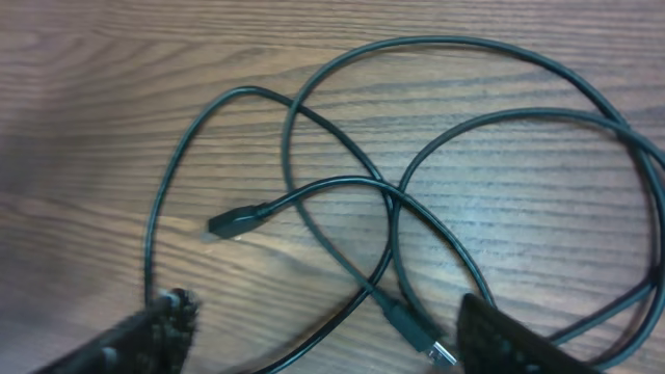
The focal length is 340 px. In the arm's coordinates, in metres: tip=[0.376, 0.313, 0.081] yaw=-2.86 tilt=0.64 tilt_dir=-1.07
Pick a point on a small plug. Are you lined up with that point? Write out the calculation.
Small plug: at (241, 219)
Going straight down, the gripper lands at: (355, 282)
Gap right in the picture ≈ -0.062 m
Gap up in the picture ≈ 0.033 m
Picture right, in the arm's axes = (cos(yaw), sin(yaw)) = (cos(-2.86), sin(-2.86)) = (-0.961, -0.278)
Picture up, in the arm's axes = (-sin(yaw), cos(yaw)) = (0.278, -0.961)
Move = gap right * picture right + gap up * picture up = -0.062 * (-0.961, -0.278) + 0.033 * (0.278, -0.961) = (0.069, -0.014) m
New position = tip + move = (0.376, 0.313) + (0.069, -0.014) = (0.445, 0.299) m
Distance to move = sqrt(0.069^2 + (-0.014)^2) = 0.070 m
Lined up (within 0.02 m)? 0.070 >= 0.02, so no
